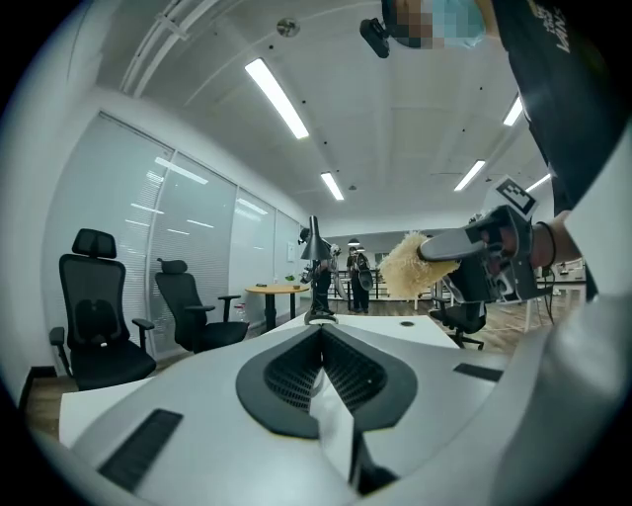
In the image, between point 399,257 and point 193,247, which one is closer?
point 399,257

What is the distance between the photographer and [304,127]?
1.680 metres

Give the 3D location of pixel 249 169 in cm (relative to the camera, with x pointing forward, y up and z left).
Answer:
(244.2, 153.9, 127.7)

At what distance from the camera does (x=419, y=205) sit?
161.65 inches

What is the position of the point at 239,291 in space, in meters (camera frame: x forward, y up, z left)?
(2.129, -0.615, 1.218)

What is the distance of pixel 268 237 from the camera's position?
290.6 centimetres

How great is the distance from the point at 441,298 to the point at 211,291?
2.767 meters

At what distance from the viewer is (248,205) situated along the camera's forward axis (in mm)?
2430

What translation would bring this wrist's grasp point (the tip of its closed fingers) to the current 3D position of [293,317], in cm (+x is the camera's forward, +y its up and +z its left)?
(209.4, -98.2, 38.2)

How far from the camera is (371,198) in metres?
4.658

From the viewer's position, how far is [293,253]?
3.768m

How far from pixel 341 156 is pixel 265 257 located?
295.1cm

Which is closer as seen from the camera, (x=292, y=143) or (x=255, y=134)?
(x=255, y=134)

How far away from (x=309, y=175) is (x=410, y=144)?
8.649 feet

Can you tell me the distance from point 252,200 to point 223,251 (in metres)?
1.124

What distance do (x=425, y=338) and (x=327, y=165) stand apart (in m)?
3.886

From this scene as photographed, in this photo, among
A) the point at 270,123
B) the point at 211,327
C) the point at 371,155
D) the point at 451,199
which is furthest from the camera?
the point at 451,199

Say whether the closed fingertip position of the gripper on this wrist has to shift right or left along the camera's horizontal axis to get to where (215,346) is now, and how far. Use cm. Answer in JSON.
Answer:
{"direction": "left", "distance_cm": 75.0}

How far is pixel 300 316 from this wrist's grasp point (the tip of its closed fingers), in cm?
66.7

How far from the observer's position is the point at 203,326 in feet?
3.790

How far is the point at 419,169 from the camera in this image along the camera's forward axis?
336.5cm

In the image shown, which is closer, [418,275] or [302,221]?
[418,275]

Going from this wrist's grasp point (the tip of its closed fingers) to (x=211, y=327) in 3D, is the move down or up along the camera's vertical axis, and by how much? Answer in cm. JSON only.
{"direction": "down", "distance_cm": 66.2}

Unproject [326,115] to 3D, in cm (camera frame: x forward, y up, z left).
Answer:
(218.5, 252.9, -16.0)

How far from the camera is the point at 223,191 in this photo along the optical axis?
6.380 feet

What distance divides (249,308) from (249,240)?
1153mm

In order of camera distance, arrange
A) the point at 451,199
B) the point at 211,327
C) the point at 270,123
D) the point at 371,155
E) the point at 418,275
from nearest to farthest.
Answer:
the point at 418,275, the point at 211,327, the point at 270,123, the point at 371,155, the point at 451,199
